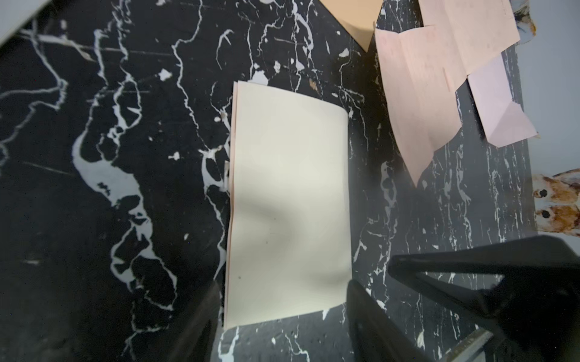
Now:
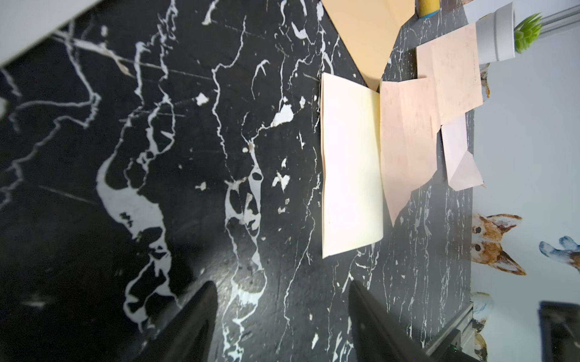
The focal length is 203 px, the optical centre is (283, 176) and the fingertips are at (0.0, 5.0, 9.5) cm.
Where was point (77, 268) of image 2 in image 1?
[64, 232]
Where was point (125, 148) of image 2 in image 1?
[95, 125]
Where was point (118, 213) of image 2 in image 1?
[95, 183]
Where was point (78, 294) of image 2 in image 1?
[67, 255]
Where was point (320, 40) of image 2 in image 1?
[290, 2]
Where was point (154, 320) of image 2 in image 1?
[142, 281]
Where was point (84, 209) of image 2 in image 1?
[64, 180]
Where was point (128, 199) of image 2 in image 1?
[103, 170]
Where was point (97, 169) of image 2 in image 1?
[71, 145]
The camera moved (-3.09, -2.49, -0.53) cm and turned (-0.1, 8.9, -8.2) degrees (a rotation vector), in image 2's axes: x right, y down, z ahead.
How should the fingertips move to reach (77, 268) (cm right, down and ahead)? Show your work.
Same point in image 1: (64, 232)
Lens distortion: small
Without the rotation = (64, 232) rotated by (0.1, -8.9, 8.2) degrees = (-26, 203)
Shift in x = -26 - 77 = -103 px
Pixels from centre = -26 - 283 = -309 px
Depth = (focal length · move right - pixels from centre · move ahead) / shift = (203 · (-3.09) - (-309) · (-0.53)) / (-103) = (-627.27 - 163.77) / (-103) = -791.04 / (-103) = 7.7 cm
Right of the camera ≈ -7.8 cm
Down from the camera ≈ 3.3 cm
Offset = (right, down, depth) - fingertips = (-7.8, 3.3, 7.7) - (0.0, 5.0, 9.5) = (-7.8, -1.7, -1.8) cm
Would the fingertips close on that exact spot? no
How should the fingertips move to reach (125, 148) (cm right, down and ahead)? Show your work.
Same point in image 1: (95, 125)
Lens distortion: small
Without the rotation = (95, 125) rotated by (0.1, -8.9, 8.2) degrees = (38, 82)
Shift in x = 38 - 125 = -87 px
Pixels from centre = 38 - 283 = -245 px
Depth = (focal length · move right - pixels from centre · move ahead) / shift = (203 · (-3.09) - (-245) · (-0.53)) / (-87) = (-627.27 - 129.85) / (-87) = -757.12 / (-87) = 8.7 cm
Right of the camera = (x - centre x) · depth / focal length = (125 - 283) · 8.7 / 203 = -6.8 cm
Down from the camera = (y - centre y) · depth / focal length = (148 - 176) · 8.7 / 203 = -1.2 cm
Offset = (right, down, depth) - fingertips = (-6.8, -1.2, 8.7) - (0.0, 5.0, 9.5) = (-6.8, -6.2, -0.8) cm
Would the fingertips close on that exact spot? no
